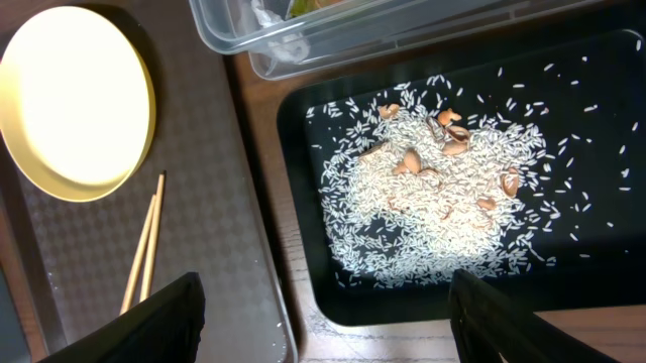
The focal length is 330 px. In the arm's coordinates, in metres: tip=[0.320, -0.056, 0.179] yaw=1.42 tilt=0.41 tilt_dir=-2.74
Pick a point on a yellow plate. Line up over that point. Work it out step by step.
Yellow plate: at (77, 95)
Where the gripper would land: (370, 204)
Error right in the image: about -0.298 m
Error up in the image: about 0.100 m
Image right, in the arm's axes = (cos(yaw), sin(yaw)) = (cos(1.42), sin(1.42)) = (0.150, 0.989)
Image up, in the arm's axes = (-sin(yaw), cos(yaw)) = (-0.989, 0.150)
Move = error right * image right + error up * image up = -0.298 * (0.150, 0.989) + 0.100 * (-0.989, 0.150) = (-0.144, -0.280) m
Target = tip + move = (0.320, -0.056) + (-0.144, -0.280) = (0.176, -0.336) m
Distance to move = sqrt((-0.144)^2 + (-0.280)^2) = 0.315 m
Lined up to begin with (within 0.02 m)? 0.315 >= 0.02, so no
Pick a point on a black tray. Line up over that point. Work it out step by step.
Black tray: at (593, 281)
Where the gripper would land: (370, 204)
Error right in the image: about 0.163 m
Error up in the image: about -0.048 m
Image right, in the arm's axes = (cos(yaw), sin(yaw)) = (cos(1.42), sin(1.42)) = (0.150, 0.989)
Image up, in the arm's axes = (-sin(yaw), cos(yaw)) = (-0.989, 0.150)
Move = error right * image right + error up * image up = 0.163 * (0.150, 0.989) + (-0.048) * (-0.989, 0.150) = (0.072, 0.154) m
Target = tip + move = (0.320, -0.056) + (0.072, 0.154) = (0.392, 0.098) m
Distance to move = sqrt(0.072^2 + 0.154^2) = 0.170 m
Lined up to begin with (within 0.02 m)? 0.170 >= 0.02, so no
